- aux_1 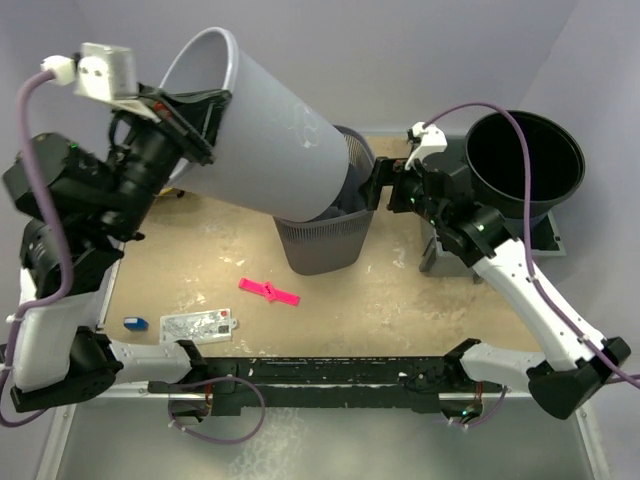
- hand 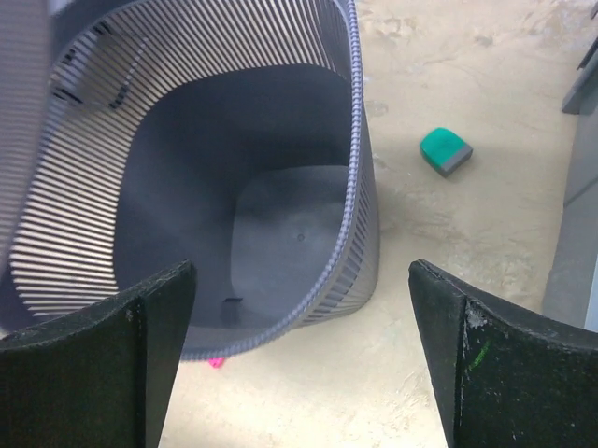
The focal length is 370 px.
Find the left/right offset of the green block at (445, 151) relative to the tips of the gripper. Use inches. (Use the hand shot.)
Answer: 6.6 in to the right
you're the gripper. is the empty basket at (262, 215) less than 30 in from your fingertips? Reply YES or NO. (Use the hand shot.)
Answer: YES
